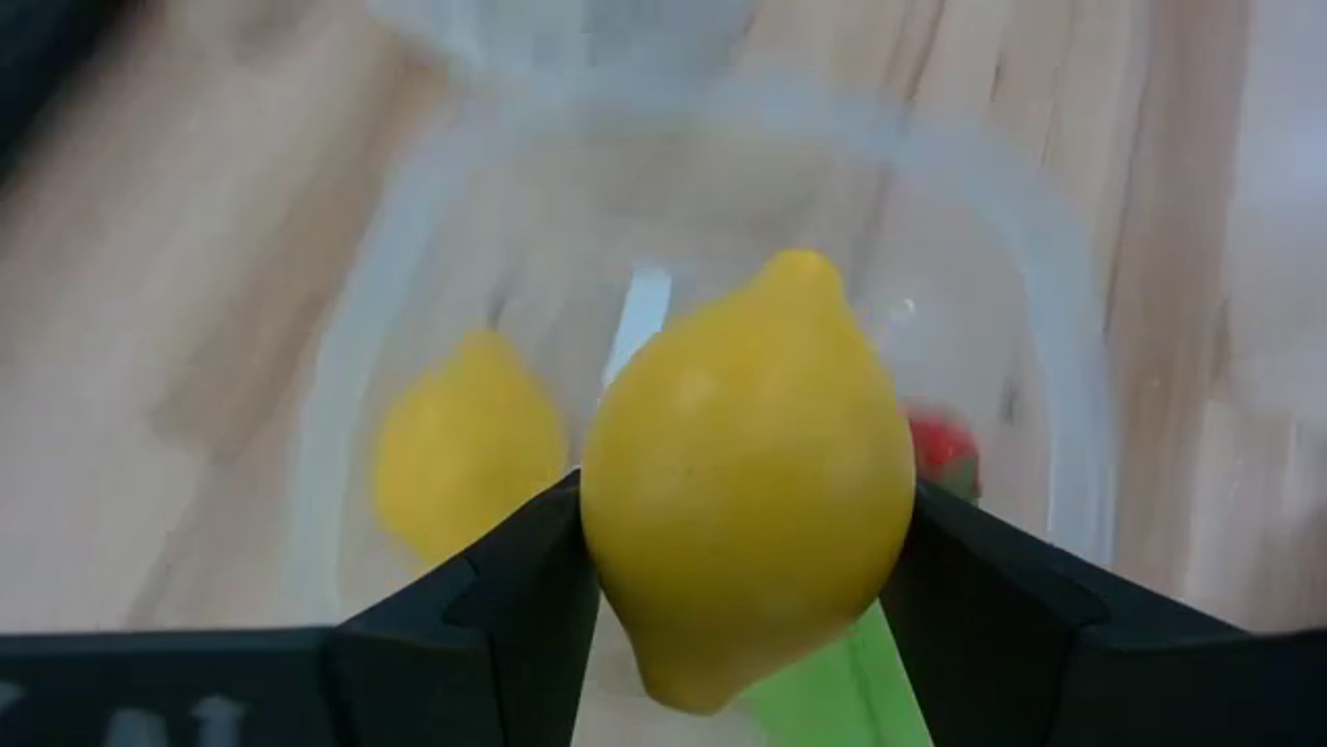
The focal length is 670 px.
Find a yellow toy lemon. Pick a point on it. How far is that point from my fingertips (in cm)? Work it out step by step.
Where the fingertips would meet: pixel (732, 498), depth ≈ 11.0 cm
Yellow toy lemon: pixel (749, 478), depth ≈ 7.4 cm
Forward = object depth − fingertip depth = 7.4 − 11.0 = -3.6 cm
Right of the fingertips ≈ -0.1 cm
Down from the fingertips ≈ -0.8 cm
Distance = √(forward² + right² + down²) = √((-3.6)² + (-0.1)² + (-0.8)²) = 3.7 cm
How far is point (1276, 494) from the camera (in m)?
0.199
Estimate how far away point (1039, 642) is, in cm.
6.2
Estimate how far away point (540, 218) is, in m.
0.201
